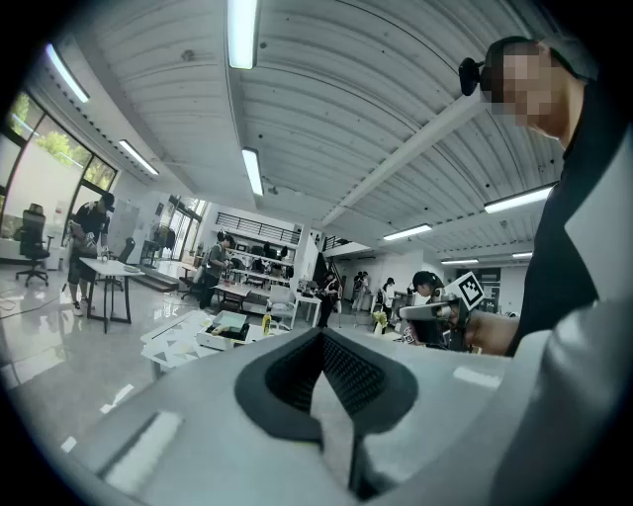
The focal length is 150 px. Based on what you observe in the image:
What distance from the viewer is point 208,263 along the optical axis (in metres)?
2.560

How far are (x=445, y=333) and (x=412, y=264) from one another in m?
4.988

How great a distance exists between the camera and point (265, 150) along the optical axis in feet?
6.254

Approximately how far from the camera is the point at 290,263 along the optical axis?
3.461 meters

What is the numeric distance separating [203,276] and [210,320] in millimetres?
2360

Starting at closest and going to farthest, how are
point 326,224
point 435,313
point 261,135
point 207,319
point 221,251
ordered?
point 435,313 < point 207,319 < point 261,135 < point 221,251 < point 326,224

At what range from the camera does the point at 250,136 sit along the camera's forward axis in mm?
1645

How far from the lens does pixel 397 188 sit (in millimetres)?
2133

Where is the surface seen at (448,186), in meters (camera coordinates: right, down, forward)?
(1.889, -1.028, 1.664)

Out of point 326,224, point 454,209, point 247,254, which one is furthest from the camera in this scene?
point 326,224

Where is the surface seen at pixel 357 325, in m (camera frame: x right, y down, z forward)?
(1.196, 2.156, 4.339)

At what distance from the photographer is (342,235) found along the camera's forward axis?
14.773 feet

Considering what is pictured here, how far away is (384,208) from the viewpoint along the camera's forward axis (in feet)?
9.237

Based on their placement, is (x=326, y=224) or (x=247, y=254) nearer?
(x=247, y=254)

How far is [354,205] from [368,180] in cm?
99.4

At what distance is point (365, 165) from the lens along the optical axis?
1860 mm

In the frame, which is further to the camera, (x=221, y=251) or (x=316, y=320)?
(x=316, y=320)

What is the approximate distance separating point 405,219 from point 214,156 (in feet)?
13.317

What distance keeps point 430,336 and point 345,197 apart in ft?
9.604

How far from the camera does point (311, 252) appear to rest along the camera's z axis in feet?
20.912

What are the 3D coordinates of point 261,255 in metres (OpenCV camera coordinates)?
(-1.373, -0.024, 3.451)

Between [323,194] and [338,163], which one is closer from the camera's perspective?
[338,163]

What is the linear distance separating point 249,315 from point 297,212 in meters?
2.954
